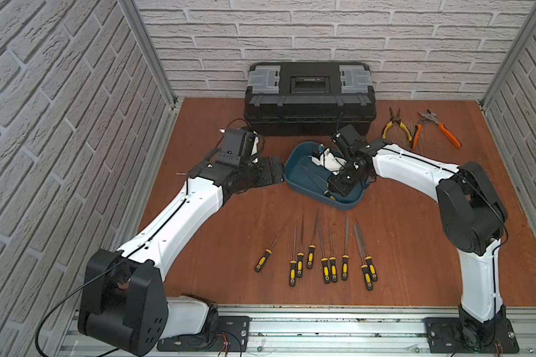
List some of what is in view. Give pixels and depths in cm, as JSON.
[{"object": "file tool six", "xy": [332, 277], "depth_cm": 82.4}, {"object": "black plastic toolbox", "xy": [283, 98], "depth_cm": 99.5}, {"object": "file tool four", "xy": [312, 246], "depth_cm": 88.0}, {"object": "file tool three", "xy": [300, 255], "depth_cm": 86.2}, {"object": "file tool one", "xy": [259, 266], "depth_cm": 84.6}, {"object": "file tool two", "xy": [293, 264], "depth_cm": 85.2}]
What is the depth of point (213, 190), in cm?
56.2
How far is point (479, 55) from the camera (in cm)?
112.1
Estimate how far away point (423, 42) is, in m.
1.08
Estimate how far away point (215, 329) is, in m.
0.70
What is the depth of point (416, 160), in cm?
63.2
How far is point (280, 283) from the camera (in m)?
0.83
